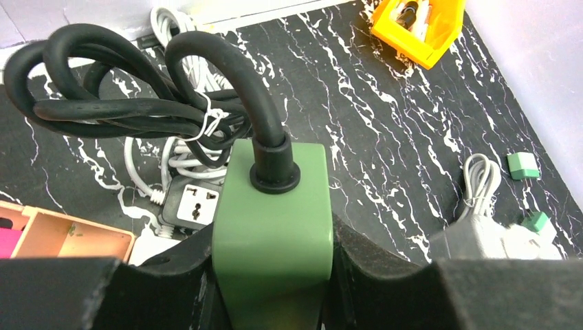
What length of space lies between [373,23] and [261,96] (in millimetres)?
469

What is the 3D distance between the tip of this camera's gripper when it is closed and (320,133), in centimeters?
27.6

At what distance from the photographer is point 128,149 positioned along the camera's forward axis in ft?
0.996

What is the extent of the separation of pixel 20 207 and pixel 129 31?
0.237 m

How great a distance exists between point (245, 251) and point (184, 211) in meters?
0.221

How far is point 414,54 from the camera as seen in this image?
47.5 cm

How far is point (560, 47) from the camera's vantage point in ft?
1.828

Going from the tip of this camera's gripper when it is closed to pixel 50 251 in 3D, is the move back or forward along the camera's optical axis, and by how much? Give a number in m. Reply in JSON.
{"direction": "forward", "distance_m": 0.104}

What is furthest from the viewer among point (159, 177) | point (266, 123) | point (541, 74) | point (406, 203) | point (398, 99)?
point (541, 74)

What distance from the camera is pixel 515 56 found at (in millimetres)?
614

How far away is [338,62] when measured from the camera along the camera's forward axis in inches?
17.94

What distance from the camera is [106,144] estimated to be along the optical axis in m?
0.313

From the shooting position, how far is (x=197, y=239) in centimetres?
9.5

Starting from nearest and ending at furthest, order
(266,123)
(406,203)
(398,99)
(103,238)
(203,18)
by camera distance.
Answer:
(266,123) < (103,238) < (203,18) < (406,203) < (398,99)

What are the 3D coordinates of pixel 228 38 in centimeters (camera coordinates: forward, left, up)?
(39.7, 7.7, 17.3)

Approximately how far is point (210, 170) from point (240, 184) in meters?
0.232

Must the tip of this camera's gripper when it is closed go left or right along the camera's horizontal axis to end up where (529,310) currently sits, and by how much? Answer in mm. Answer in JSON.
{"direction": "right", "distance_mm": 29}

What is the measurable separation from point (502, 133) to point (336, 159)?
1.242 ft

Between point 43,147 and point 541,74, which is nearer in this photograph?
point 43,147

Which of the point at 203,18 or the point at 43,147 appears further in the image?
the point at 203,18

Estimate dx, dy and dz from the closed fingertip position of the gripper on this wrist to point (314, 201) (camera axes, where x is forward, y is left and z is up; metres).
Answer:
(-0.059, -0.011, 0.008)

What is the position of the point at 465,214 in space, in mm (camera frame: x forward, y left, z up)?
(452, -274, -72)

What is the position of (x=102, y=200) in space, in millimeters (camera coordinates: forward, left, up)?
(300, 186, -33)

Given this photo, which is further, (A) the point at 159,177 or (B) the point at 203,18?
(B) the point at 203,18

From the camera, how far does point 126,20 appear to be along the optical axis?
33.5 centimetres

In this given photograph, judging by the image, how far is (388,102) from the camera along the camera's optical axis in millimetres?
473

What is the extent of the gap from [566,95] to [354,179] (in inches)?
20.01
